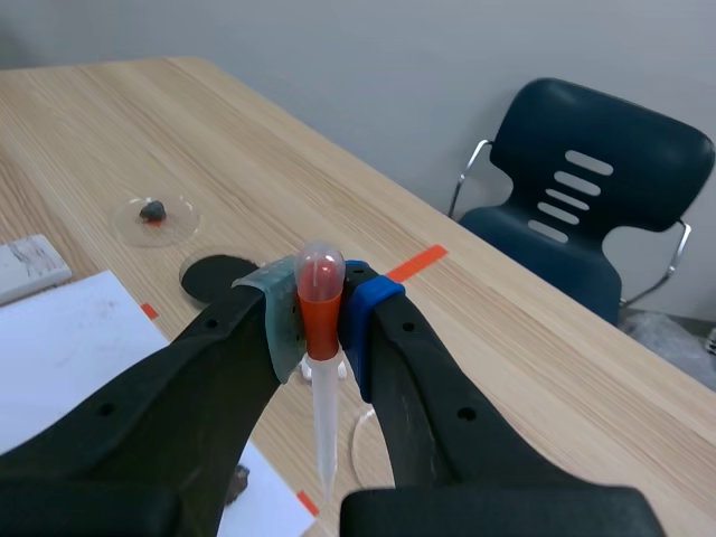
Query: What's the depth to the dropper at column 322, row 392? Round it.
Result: 0.12 m
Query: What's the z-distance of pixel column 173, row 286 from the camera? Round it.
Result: 0.42 m
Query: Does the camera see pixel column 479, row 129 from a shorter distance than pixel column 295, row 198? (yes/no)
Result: No
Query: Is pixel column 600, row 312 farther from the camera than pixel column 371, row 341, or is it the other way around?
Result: Pixel column 600, row 312
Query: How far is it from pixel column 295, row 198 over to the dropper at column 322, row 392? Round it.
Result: 0.47 m
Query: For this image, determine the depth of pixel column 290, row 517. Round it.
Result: 0.29 m
